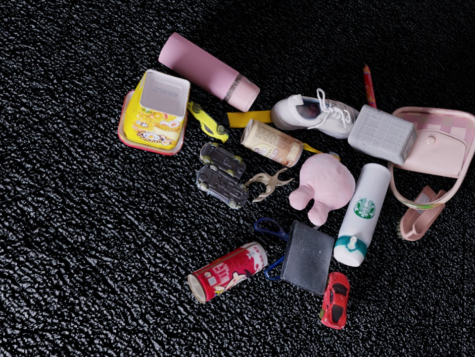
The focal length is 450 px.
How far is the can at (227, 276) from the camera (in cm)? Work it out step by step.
Edges: (191, 291), (265, 251)
Physical size ≈ 14.4 cm
Apparent size = √((265 - 191)² + (291 - 251)²) = 84 px
Distance = focal length × physical size / apparent size = 450 × 14.4 / 84 = 77.1 cm
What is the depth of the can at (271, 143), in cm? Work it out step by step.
Edges: (244, 129), (300, 157)
Physical size ≈ 12.4 cm
Apparent size = √((300 - 244)² + (157 - 129)²) = 63 px
Distance = focal length × physical size / apparent size = 450 × 12.4 / 63 = 88.6 cm
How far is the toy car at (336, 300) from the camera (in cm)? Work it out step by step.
Edges: (341, 273), (331, 328)
Physical size ≈ 10.5 cm
Apparent size = √((341 - 331)² + (328 - 273)²) = 56 px
Distance = focal length × physical size / apparent size = 450 × 10.5 / 56 = 84.4 cm
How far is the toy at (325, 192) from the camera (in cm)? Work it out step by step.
Edges: (338, 159), (297, 210)
Physical size ≈ 13.1 cm
Apparent size = √((338 - 297)² + (210 - 159)²) = 65 px
Distance = focal length × physical size / apparent size = 450 × 13.1 / 65 = 90.7 cm
